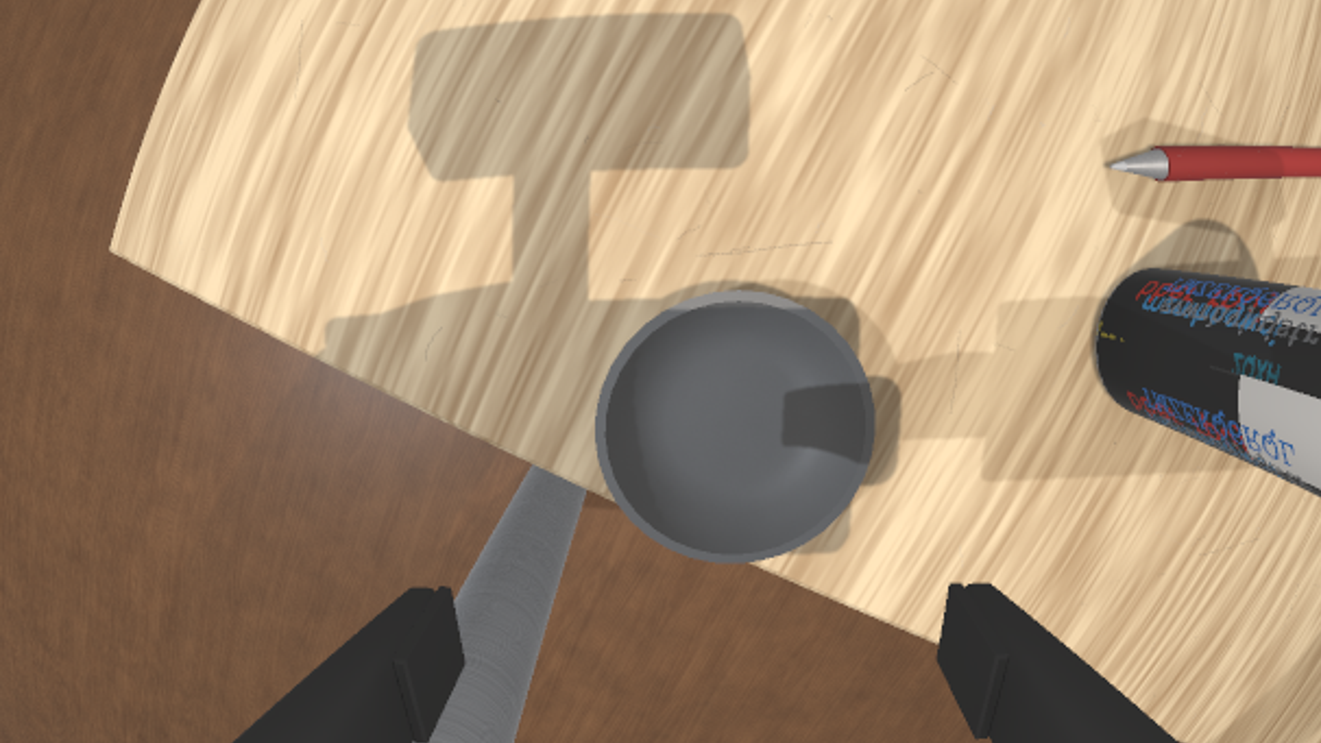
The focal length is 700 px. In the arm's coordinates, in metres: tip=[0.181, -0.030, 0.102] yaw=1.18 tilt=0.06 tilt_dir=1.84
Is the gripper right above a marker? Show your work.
Marker: pixel (1243, 162)
Where the gripper would land: (683, 455)
Offset right in the picture ≈ 0.203 m
Offset up in the picture ≈ 0.108 m
Picture right, in the arm's axes = (cos(yaw), sin(yaw)) = (cos(1.18), sin(1.18)) = (0.381, 0.925)
Picture up, in the arm's axes = (-sin(yaw), cos(yaw)) = (-0.925, 0.381)
Move = offset right · picture right + offset up · picture up = 0.203 · (0.381, 0.925) + 0.108 · (-0.925, 0.381) = (-0.023, 0.229) m
Target = tip + move = (0.181, -0.030) + (-0.023, 0.229) = (0.158, 0.199) m
Length of the move = √((-0.023)² + 0.229²) = 0.230 m
Lined up (within 0.02 m)? 0.230 ≥ 0.02, so no
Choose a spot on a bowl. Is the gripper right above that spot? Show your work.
Bowl: pixel (735, 425)
Where the gripper would land: (683, 455)
Offset right in the picture ≈ 0.016 m
Offset up in the picture ≈ 0.009 m
Picture right, in the arm's axes = (cos(yaw), sin(yaw)) = (cos(1.18), sin(1.18)) = (0.381, 0.925)
Picture up, in the arm's axes = (-sin(yaw), cos(yaw)) = (-0.925, 0.381)
Move = offset right · picture right + offset up · picture up = 0.016 · (0.381, 0.925) + 0.009 · (-0.925, 0.381) = (-0.002, 0.018) m
Target = tip + move = (0.181, -0.030) + (-0.002, 0.018) = (0.179, -0.012) m
Length of the move = √((-0.002)² + 0.018²) = 0.018 m
Lined up (within 0.02 m)? 0.018 < 0.02, so yes
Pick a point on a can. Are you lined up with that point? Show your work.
Can: pixel (1263, 378)
Where the gripper would land: (683, 455)
Offset right in the picture ≈ 0.141 m
Offset up in the picture ≈ 0.040 m
Picture right, in the arm's axes = (cos(yaw), sin(yaw)) = (cos(1.18), sin(1.18)) = (0.381, 0.925)
Picture up, in the arm's axes = (-sin(yaw), cos(yaw)) = (-0.925, 0.381)
Move = offset right · picture right + offset up · picture up = 0.141 · (0.381, 0.925) + 0.040 · (-0.925, 0.381) = (0.017, 0.146) m
Target = tip + move = (0.181, -0.030) + (0.017, 0.146) = (0.198, 0.116) m
Length of the move = √(0.017² + 0.146²) = 0.147 m
Lined up (within 0.02 m)? 0.147 ≥ 0.02, so no
